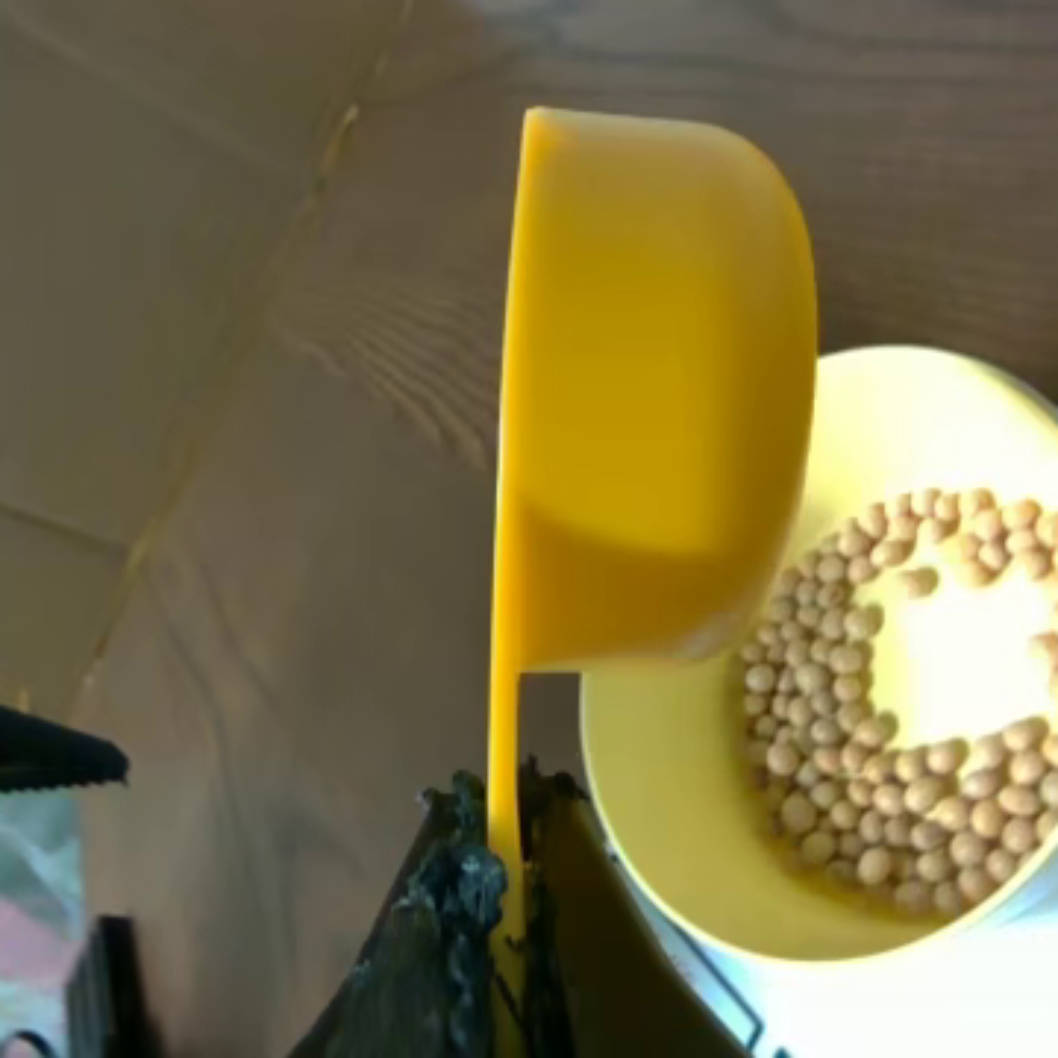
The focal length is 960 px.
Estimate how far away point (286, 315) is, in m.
0.827
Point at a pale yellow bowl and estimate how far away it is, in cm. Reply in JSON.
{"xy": [927, 421], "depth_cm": 19.3}
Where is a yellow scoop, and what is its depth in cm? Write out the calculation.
Position in the image: (665, 304)
Endpoints: (498, 549), (771, 565)
Size in pixels = √((771 − 498)² + (565 − 549)²) = 273 px
Actual size ≈ 2.9 cm
Distance from the camera = focal length × actual size / size in pixels = 960 × 2.9 / 273 = 10.2 cm
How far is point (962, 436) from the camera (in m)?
0.193
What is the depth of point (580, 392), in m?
0.092
